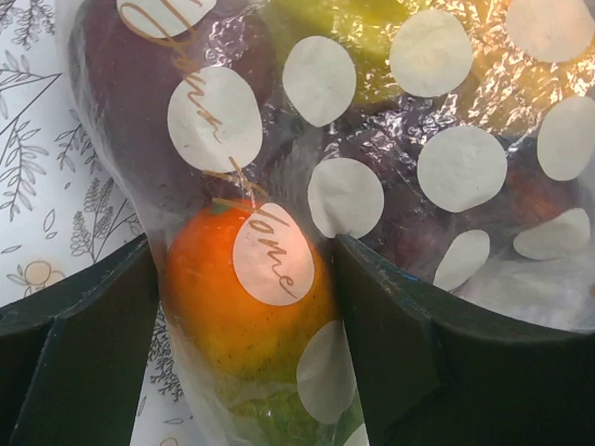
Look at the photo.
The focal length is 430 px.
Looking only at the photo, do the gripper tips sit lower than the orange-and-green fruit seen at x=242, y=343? no
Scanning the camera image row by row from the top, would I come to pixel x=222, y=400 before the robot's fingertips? no
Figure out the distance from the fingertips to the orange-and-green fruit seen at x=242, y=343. approx. 4.3 centimetres
